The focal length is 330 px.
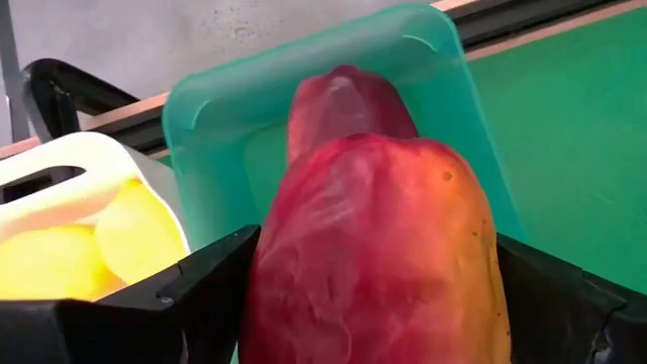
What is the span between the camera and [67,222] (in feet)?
0.53

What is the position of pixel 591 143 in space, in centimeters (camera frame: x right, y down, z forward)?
(14.9, -2.4, 18.3)

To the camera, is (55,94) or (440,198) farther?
(55,94)

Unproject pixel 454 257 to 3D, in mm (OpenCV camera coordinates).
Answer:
(28, 16, 72)

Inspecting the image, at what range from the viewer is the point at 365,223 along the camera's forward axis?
7.3cm

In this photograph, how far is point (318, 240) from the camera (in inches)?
2.92

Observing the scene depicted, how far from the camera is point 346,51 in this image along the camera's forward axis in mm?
154

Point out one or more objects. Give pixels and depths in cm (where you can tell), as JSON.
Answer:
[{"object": "teal bin", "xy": [211, 111]}, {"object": "red apple", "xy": [376, 252], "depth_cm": 7.1}]

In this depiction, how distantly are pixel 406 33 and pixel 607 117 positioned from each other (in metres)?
0.13

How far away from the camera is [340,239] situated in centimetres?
7.3

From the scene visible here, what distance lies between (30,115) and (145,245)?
0.352 feet

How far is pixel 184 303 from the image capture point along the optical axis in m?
0.07

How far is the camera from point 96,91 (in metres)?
0.21

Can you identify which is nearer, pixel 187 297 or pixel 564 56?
pixel 187 297

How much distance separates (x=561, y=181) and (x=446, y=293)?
0.16 meters

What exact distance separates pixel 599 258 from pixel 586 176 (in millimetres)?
45

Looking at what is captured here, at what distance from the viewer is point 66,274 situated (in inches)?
6.25
